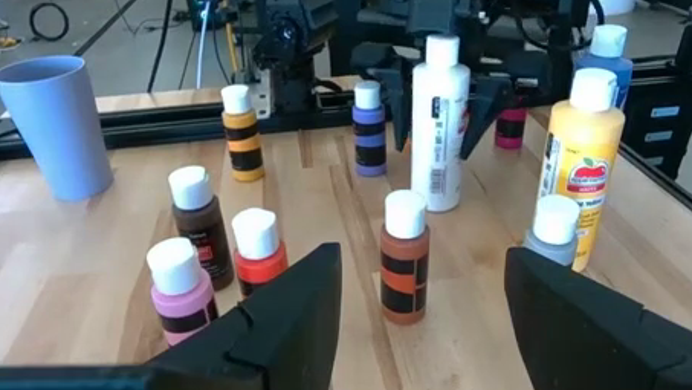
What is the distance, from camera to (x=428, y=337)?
35.0 centimetres

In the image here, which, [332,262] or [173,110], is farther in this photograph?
[173,110]

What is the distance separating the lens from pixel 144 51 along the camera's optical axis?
11.727 ft

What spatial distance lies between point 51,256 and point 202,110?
27.3cm

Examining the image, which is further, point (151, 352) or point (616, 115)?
point (151, 352)

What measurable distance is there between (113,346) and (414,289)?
21.6 cm

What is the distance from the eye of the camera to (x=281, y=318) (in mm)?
73

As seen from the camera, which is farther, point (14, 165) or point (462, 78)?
point (14, 165)

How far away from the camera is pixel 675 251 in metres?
0.41

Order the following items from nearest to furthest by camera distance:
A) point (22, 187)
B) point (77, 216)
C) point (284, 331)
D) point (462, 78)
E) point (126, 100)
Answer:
point (284, 331)
point (462, 78)
point (77, 216)
point (22, 187)
point (126, 100)

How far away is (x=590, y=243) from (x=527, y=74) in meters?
0.15

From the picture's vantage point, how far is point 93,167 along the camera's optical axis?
0.52 meters

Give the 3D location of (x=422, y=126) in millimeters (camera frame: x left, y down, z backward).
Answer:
(-69, -62, -440)

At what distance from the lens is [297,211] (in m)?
0.49

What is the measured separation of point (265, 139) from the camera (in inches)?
24.34

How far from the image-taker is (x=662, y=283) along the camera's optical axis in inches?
14.81

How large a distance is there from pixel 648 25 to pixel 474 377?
13.192 ft

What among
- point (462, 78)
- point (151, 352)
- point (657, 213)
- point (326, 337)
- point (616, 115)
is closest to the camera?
point (326, 337)

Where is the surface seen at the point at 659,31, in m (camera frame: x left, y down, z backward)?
(-2.213, -1.155, -3.292)

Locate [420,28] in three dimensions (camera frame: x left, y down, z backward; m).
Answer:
(-0.063, -0.139, -0.406)

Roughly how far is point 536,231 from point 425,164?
15.9 cm

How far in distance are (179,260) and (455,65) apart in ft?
0.89

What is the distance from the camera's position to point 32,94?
0.45 metres
